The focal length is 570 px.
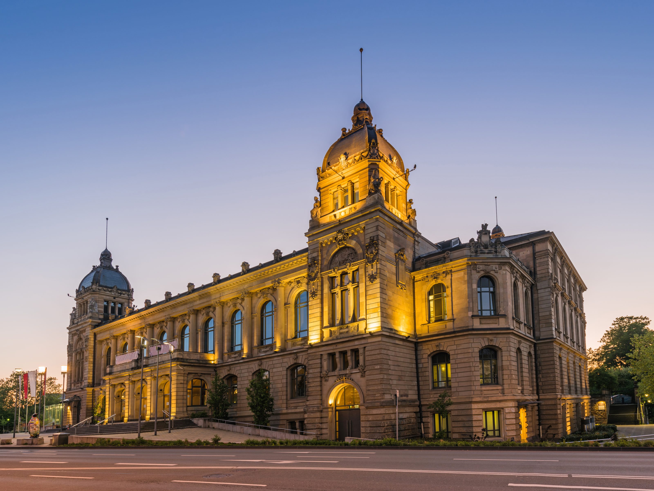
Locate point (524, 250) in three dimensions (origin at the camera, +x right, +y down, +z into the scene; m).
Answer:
(17.63, 0.45, 51.06)

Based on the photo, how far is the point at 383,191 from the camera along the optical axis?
48.2 m

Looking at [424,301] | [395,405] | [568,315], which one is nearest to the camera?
[395,405]

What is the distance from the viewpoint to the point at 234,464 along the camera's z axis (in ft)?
65.0

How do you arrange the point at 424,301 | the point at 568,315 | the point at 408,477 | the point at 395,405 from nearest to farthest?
the point at 408,477 < the point at 395,405 < the point at 424,301 < the point at 568,315

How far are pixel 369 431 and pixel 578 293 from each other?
1404 inches

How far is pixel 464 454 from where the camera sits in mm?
22750

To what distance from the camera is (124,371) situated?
64375mm

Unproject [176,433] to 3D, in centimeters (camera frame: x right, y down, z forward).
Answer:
(-1277, 1586, 4850)

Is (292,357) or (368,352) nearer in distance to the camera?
(368,352)

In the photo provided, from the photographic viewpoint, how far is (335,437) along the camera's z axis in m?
43.9

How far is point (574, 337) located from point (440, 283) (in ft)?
71.5

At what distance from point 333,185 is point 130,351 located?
39.9m

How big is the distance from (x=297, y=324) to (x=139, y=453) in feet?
80.7

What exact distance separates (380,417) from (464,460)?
2212cm

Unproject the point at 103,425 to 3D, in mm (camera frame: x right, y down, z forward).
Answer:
(-22023, 17721, 56406)

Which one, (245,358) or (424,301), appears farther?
(245,358)

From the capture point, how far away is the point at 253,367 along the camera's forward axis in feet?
183

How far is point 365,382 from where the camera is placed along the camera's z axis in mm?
42000

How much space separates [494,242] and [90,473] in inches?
1347

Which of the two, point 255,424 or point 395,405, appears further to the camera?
point 255,424

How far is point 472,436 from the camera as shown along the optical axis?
40.0 meters

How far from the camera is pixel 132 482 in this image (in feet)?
49.3
